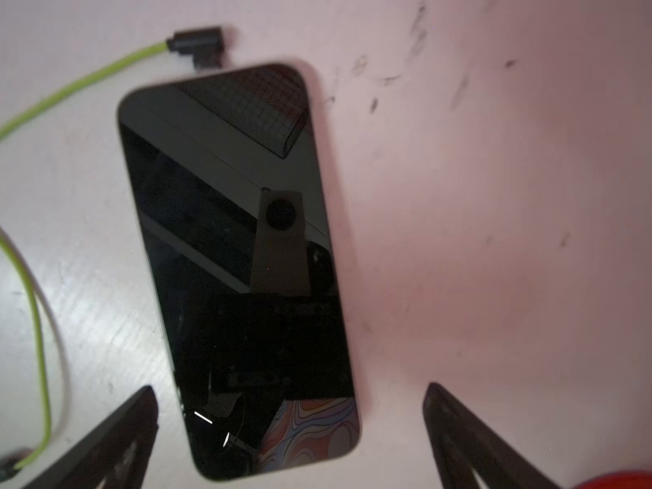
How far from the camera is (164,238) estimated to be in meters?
0.101

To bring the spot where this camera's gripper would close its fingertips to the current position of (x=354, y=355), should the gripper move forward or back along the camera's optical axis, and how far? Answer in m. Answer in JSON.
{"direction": "forward", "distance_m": 0.026}

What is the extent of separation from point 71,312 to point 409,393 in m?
0.148

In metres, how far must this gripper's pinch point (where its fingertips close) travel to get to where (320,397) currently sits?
0.026

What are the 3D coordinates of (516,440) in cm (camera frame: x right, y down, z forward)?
(8.5, 8.3, 13.6)

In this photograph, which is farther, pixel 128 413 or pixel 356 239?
pixel 356 239

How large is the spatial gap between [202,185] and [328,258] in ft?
0.186

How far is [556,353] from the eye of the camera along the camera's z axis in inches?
5.27

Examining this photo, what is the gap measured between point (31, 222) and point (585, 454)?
25.9 centimetres

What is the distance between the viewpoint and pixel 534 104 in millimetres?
120

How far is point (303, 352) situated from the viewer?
0.376ft

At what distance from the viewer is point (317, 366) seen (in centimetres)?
11.6

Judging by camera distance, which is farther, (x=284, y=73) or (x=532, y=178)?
(x=532, y=178)

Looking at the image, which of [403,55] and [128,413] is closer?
[128,413]

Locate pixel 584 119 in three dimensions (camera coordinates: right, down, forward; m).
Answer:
(0.102, -0.047, 0.124)

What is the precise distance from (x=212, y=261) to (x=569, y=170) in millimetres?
150

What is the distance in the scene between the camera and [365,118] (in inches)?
4.35

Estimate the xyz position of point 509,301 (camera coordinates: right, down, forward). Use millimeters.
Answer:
(77, 23, 128)

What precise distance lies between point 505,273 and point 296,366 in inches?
3.79

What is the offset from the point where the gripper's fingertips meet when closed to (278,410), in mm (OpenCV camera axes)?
(-9, 15, 20)

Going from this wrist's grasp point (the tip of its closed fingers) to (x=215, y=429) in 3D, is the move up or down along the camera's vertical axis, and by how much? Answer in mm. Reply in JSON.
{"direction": "down", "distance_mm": 23}

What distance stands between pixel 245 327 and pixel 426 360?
80 mm

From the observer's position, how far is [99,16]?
0.300 feet

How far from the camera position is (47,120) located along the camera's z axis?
92 millimetres

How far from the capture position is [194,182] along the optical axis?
101 mm
